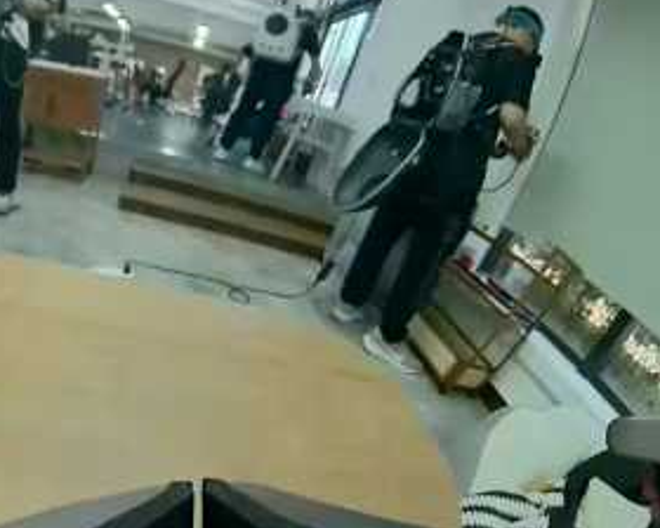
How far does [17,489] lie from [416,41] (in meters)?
3.712

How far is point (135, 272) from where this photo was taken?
1.373 metres

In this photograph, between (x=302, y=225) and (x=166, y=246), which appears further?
(x=302, y=225)

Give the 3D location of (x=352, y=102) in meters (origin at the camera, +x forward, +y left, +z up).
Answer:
(3.875, -0.305, 1.712)

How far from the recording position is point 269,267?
205.9 centimetres

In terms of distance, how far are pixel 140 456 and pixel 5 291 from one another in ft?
1.047

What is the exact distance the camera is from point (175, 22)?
455.1 cm

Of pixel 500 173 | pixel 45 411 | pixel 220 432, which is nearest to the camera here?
pixel 45 411

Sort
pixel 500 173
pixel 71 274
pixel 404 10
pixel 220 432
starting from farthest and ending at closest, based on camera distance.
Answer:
pixel 404 10 > pixel 500 173 > pixel 71 274 > pixel 220 432

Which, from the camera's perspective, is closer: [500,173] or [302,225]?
[500,173]

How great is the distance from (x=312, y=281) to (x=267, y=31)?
1.924 metres

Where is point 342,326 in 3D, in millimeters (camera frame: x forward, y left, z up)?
(1802, -69, -304)

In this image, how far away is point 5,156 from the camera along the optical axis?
121.8cm

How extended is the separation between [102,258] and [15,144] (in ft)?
2.513

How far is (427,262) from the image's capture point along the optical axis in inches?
63.65

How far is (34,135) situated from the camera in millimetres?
1919

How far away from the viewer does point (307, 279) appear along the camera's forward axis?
2169 millimetres

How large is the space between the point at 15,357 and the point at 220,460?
0.261 meters

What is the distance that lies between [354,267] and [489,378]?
861 millimetres

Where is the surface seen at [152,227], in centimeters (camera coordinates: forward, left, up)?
(185.3, 98.3, 23.0)

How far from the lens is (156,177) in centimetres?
217.3

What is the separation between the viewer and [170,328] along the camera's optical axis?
46.6 centimetres
